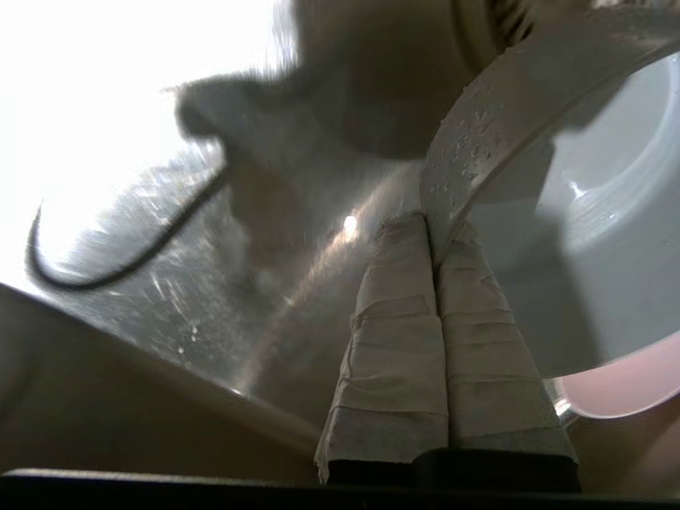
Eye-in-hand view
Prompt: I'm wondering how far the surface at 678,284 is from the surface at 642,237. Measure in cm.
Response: 2.3 cm

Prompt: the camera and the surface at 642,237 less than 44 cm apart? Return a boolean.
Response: True

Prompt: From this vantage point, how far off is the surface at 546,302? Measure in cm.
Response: 18.8 cm

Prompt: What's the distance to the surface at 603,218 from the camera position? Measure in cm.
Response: 18.4 cm

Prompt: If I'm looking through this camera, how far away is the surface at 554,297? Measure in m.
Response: 0.189 m

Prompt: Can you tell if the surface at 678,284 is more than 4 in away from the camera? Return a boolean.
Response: True

